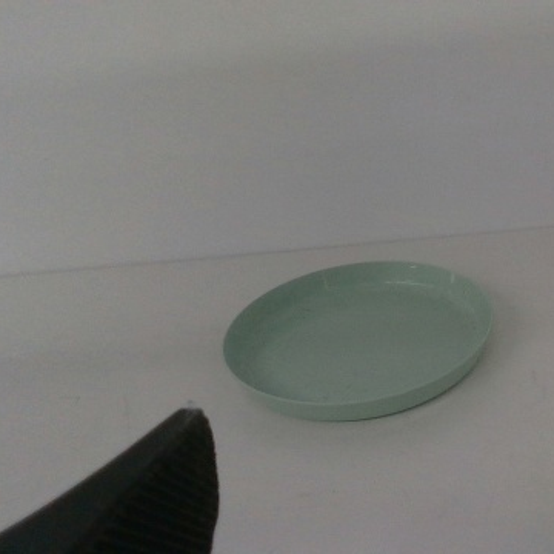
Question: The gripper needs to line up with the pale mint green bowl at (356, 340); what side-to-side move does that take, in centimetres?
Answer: 3 cm left

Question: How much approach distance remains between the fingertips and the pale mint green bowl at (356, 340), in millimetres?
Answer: about 341 mm

